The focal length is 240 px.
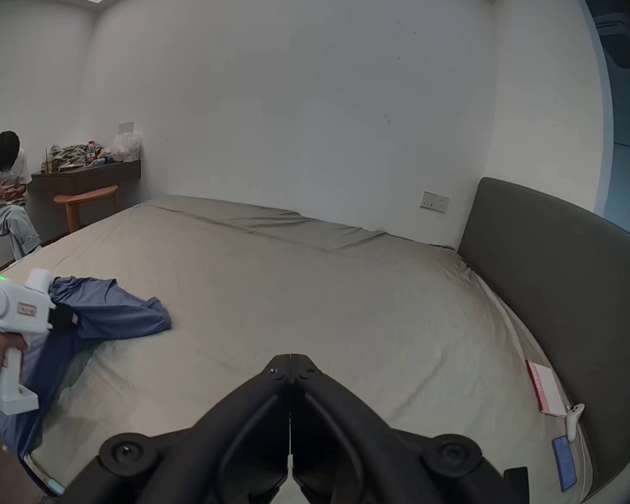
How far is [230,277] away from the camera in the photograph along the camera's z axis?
663mm

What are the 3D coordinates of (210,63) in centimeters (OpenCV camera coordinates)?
(-60.3, -117.8, 104.7)

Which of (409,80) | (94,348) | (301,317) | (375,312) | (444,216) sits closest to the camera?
(94,348)

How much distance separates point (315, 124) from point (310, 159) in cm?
19.9

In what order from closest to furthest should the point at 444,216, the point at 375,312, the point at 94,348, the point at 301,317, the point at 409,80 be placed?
1. the point at 94,348
2. the point at 301,317
3. the point at 375,312
4. the point at 409,80
5. the point at 444,216

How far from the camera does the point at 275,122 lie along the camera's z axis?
1191 mm

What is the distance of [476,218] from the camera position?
3.820 feet

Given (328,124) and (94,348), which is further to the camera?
(328,124)

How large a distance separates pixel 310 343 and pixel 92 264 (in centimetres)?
74.2

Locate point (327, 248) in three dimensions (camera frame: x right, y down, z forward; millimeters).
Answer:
(53, -14, 995)

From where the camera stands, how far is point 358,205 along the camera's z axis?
1341 mm

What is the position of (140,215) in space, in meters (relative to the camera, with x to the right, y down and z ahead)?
(-0.897, -0.197, 0.987)

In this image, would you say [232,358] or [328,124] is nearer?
[232,358]

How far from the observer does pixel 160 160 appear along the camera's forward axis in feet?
4.298

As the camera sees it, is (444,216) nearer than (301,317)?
No

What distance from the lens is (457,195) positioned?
126.0 centimetres

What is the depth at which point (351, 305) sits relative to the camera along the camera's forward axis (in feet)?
2.150

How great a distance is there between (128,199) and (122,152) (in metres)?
0.436

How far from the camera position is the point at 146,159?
1.310 metres

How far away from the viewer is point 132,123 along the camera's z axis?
1.199 m

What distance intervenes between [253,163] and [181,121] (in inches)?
23.42

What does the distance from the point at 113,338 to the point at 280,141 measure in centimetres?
122.5

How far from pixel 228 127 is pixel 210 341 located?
49.29 inches
